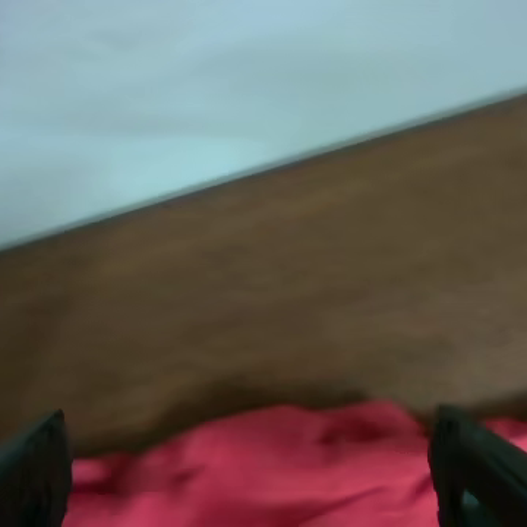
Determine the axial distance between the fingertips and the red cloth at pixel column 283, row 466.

7.5cm.

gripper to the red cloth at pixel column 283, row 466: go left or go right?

Right.

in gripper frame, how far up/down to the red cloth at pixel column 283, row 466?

Down: 9.6cm.

